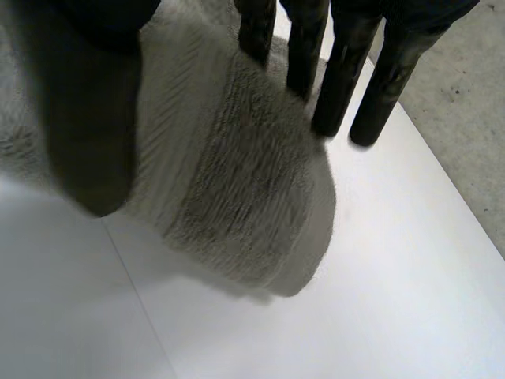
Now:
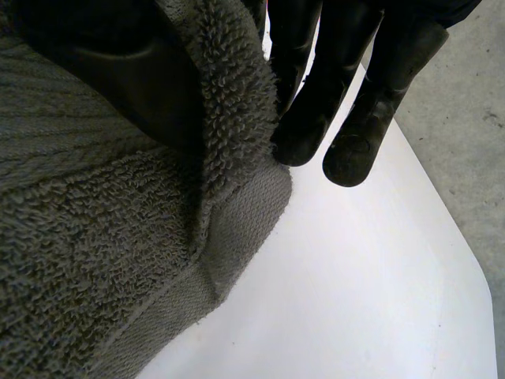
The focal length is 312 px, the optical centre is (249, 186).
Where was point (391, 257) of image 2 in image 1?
[472, 341]
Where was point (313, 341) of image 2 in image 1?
out of view
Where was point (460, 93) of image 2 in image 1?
out of view
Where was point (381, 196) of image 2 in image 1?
[456, 279]
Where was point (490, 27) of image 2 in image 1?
out of view
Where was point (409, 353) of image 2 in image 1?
out of view
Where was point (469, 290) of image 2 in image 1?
out of view
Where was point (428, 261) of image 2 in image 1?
out of view
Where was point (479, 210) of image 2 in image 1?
out of view
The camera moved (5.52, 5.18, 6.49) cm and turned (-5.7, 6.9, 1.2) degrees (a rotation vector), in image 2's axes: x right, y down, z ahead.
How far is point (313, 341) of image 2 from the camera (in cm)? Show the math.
Same point in image 1: out of view, so can't triangulate
Depth ≈ 16.0 cm
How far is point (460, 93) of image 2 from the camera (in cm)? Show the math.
Same point in image 1: out of view, so can't triangulate
Depth ≈ 43.3 cm
